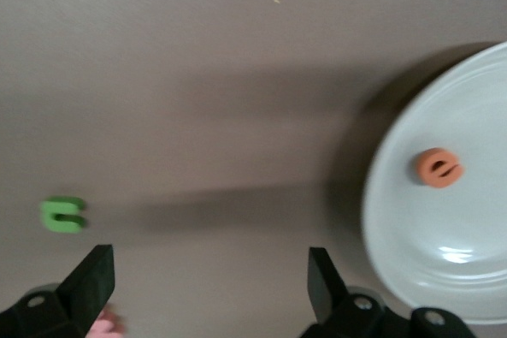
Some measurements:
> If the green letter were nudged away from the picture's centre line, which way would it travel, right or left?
Left
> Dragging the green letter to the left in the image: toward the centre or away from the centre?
Away from the centre
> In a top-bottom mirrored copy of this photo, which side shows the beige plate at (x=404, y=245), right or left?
Right
